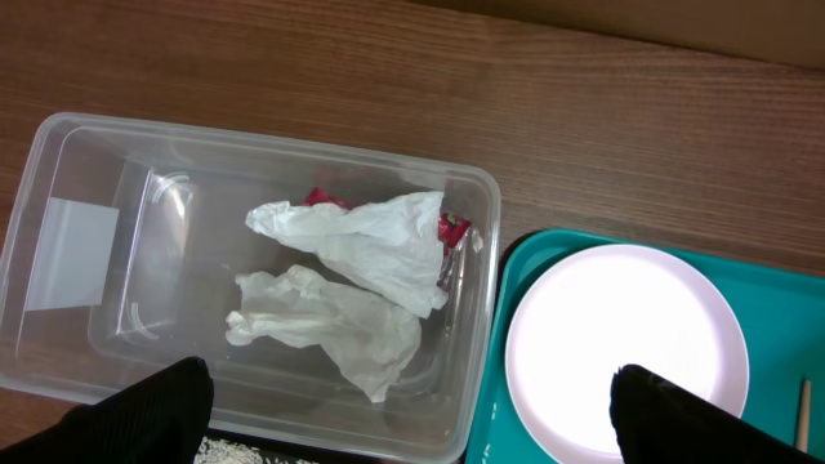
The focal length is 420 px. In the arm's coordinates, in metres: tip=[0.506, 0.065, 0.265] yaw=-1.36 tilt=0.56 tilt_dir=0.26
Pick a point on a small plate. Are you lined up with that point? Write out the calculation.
Small plate: at (623, 308)
Where the gripper would land: (420, 309)
Offset right in the picture ≈ 0.167 m
Offset up in the picture ≈ 0.001 m
Picture right, in the arm's axes = (cos(yaw), sin(yaw)) = (cos(-1.36), sin(-1.36)) = (0.209, -0.978)
Picture up, in the arm's axes = (-sin(yaw), cos(yaw)) = (0.978, 0.209)
Move = offset right × picture right + offset up × picture up = 0.167 × (0.209, -0.978) + 0.001 × (0.978, 0.209) = (0.036, -0.163) m
Target = tip + move = (0.506, 0.065) + (0.036, -0.163) = (0.542, -0.098) m
Length of the move = √(0.036² + (-0.163)²) = 0.167 m
Lined up (within 0.02 m)? 0.167 ≥ 0.02, so no
